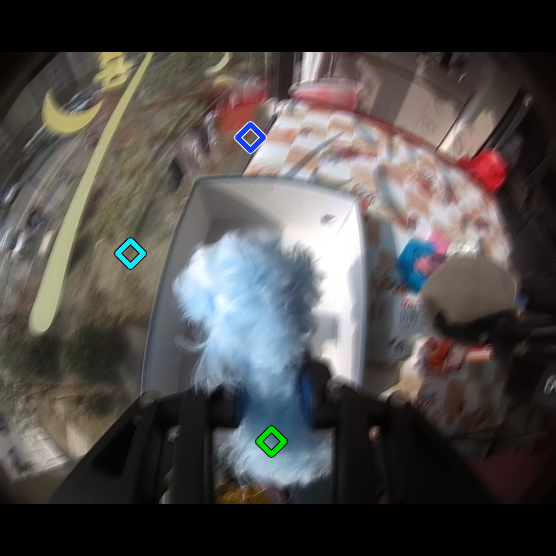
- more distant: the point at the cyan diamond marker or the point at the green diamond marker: point at the cyan diamond marker
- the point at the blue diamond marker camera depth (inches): 37
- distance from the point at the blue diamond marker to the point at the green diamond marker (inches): 49
